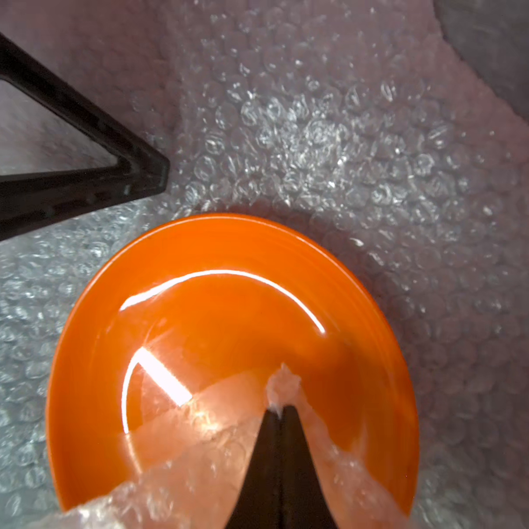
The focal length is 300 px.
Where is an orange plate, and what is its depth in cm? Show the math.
Pixel: (223, 298)
Endpoints: (54, 360), (404, 364)
Size in pixels = √((404 - 54)² + (364 - 360)²) = 350 px
True size ≈ 14.9 cm
Distance from the camera = focal length · true size / size in pixels = 300 · 14.9 / 350 = 12.8 cm
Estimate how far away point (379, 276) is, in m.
0.13
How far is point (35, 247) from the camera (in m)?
0.16
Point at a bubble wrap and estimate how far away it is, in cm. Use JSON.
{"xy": [320, 118], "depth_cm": 13.9}
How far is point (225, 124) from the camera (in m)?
0.15
